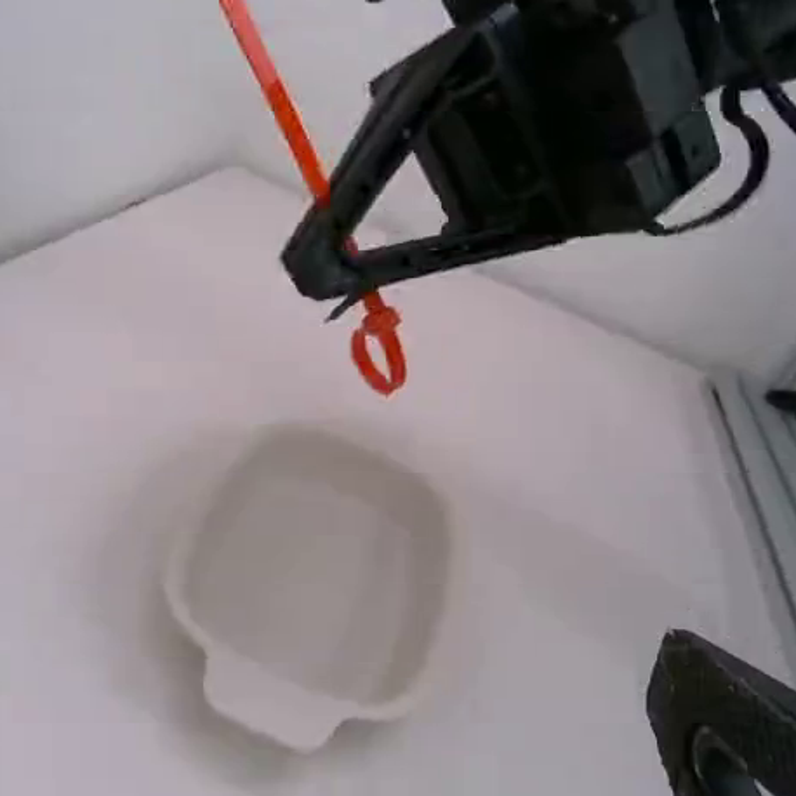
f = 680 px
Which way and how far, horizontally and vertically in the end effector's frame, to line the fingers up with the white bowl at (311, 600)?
0.4 cm to the left / 18.5 cm down
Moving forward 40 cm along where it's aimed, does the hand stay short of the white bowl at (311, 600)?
no
